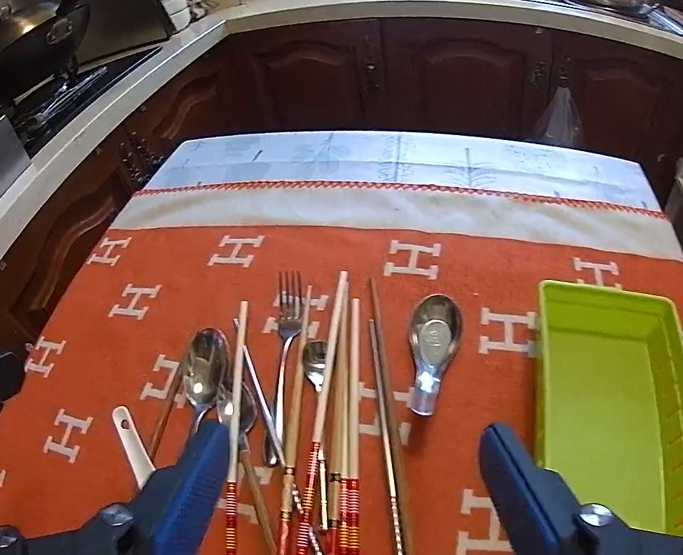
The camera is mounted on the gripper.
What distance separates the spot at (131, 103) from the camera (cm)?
It's 60.8 centimetres away.
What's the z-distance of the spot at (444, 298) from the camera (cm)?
33.4 centimetres from the camera.
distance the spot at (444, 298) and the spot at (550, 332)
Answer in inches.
That's roughly 3.6 inches.
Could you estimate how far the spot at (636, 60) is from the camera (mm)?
The spot at (636, 60) sits about 678 millimetres away.
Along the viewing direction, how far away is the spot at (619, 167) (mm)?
464 millimetres, roughly.
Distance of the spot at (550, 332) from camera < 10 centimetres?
no
